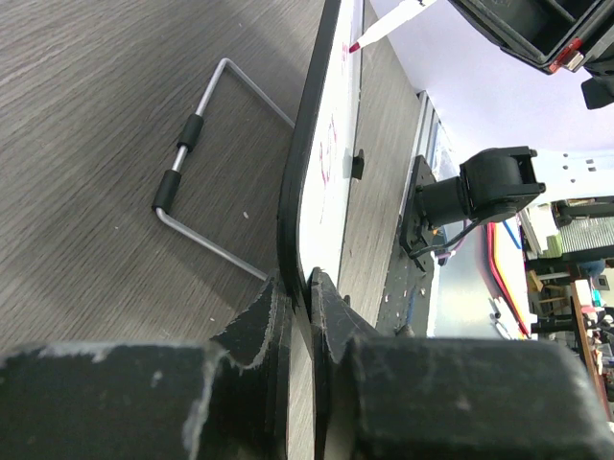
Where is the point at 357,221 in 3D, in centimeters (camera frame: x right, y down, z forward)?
(5.3, -1.1, 40.1)

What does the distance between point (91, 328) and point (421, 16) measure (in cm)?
67.4

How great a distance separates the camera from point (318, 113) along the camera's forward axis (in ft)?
0.389

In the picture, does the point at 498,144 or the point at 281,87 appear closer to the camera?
the point at 281,87

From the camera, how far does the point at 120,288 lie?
19.2 cm

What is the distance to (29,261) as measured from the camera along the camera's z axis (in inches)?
6.43

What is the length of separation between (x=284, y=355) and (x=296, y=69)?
361 mm

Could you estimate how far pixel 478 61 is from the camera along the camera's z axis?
2.155ft

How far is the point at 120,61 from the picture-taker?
223 mm

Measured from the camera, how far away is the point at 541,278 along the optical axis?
2908mm

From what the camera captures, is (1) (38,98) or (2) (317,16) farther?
(2) (317,16)

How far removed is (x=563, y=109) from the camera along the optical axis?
681mm

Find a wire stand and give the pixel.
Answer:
(191, 131)

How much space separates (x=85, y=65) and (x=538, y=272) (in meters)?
3.316

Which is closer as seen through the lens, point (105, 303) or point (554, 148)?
point (105, 303)

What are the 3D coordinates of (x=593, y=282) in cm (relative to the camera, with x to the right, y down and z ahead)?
(217.4, 38.2, 283.5)

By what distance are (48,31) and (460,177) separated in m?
0.455

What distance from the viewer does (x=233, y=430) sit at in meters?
0.044

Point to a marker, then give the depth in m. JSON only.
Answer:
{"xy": [384, 27], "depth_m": 0.210}
